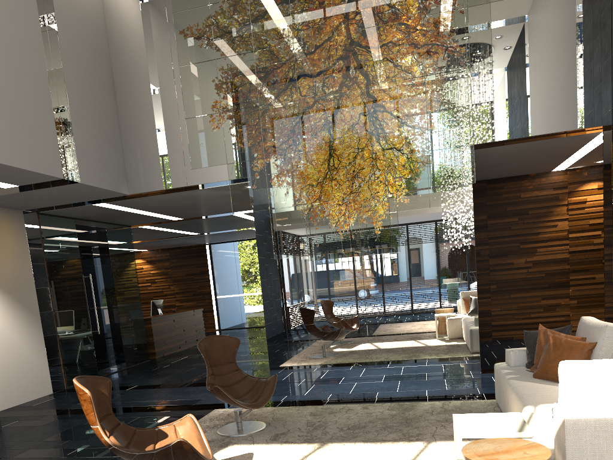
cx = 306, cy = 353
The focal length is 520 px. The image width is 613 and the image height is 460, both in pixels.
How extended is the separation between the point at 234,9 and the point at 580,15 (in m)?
3.84

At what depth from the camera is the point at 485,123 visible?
20.1ft

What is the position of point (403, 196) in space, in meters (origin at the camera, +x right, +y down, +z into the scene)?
(1.22, -1.97, 6.45)

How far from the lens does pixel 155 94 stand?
6958 mm

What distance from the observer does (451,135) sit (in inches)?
212

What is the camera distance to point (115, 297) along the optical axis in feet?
32.3

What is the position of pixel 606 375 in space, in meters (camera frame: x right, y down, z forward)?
(1.45, 0.11, 2.49)

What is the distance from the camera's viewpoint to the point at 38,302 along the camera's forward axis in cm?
791

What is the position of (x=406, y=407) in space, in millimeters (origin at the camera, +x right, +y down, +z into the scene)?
(1021, 548, 5289)

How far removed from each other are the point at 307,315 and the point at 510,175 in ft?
14.9

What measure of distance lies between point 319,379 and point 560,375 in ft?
15.2

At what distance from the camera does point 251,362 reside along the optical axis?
9359 mm

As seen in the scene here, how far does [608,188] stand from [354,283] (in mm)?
3167

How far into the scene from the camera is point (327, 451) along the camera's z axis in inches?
164

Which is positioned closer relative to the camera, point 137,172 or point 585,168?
point 137,172

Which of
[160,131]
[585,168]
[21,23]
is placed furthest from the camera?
[585,168]

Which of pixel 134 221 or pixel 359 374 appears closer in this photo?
pixel 359 374

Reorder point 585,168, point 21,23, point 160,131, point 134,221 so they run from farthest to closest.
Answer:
point 134,221, point 585,168, point 160,131, point 21,23

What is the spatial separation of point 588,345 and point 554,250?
5646mm

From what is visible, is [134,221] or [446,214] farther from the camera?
[134,221]

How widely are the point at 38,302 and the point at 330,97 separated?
5333 millimetres

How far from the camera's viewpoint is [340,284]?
681cm

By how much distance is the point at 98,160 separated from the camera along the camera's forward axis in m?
6.63
